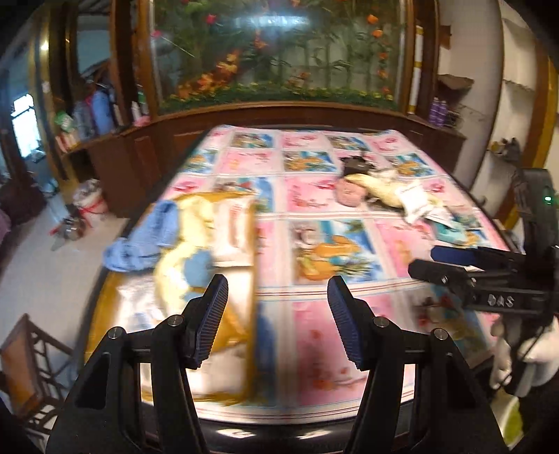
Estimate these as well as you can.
Report the depth difference of pixel (274, 241) with respect to pixel (277, 358).
[1] 55.9 centimetres
[2] 12.2 centimetres
[3] 26.1 centimetres
[4] 5.7 centimetres
2

Find the distance between pixel (367, 224) and the camera.
[1] 33.7 centimetres
[2] 16.5 centimetres
[3] 68.7 centimetres
1

I need to know which is nearer the camera, pixel (249, 229) or pixel (320, 170).
[1] pixel (249, 229)
[2] pixel (320, 170)
1

What's the z-distance of pixel (120, 320) from the camera?
[1] 11.0 centimetres
[2] 20.2 centimetres
[3] 68.2 centimetres
[4] 37.1 centimetres
2

What is the true 3D distance from pixel (320, 170) to pixel (277, 358)?
[1] 75.6 centimetres
[2] 39.7 centimetres
2

